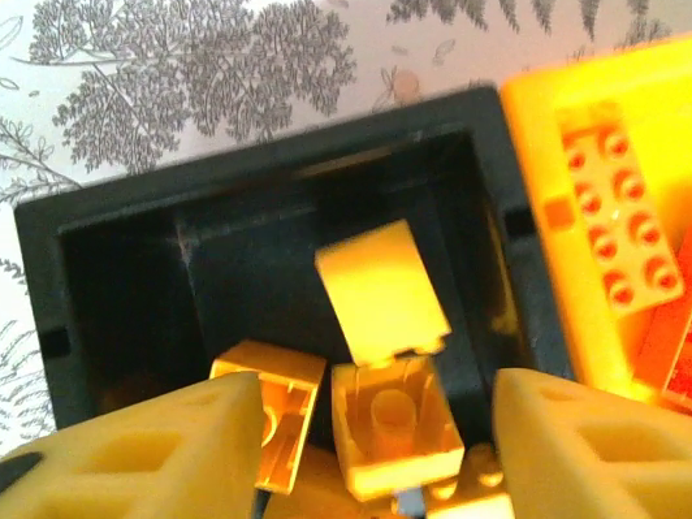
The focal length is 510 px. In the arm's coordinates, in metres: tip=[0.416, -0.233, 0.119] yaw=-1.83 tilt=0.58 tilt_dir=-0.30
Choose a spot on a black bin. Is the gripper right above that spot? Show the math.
Black bin: at (94, 260)
Where the gripper would land: (374, 346)
Gap right in the image ≈ -0.073 m
Gap up in the image ≈ 0.027 m
Image right, in the arm's axes = (cos(yaw), sin(yaw)) = (cos(-1.83), sin(-1.83)) = (-0.256, -0.967)
Image up, in the arm's axes = (-sin(yaw), cos(yaw)) = (0.967, -0.256)
Move = gap right * image right + gap up * image up = -0.073 * (-0.256, -0.967) + 0.027 * (0.967, -0.256) = (0.045, 0.064) m
Target = tip + move = (0.416, -0.233) + (0.045, 0.064) = (0.461, -0.169) m
Distance to move = sqrt(0.045^2 + 0.064^2) = 0.078 m
Lined up (within 0.02 m)? 0.078 >= 0.02, so no
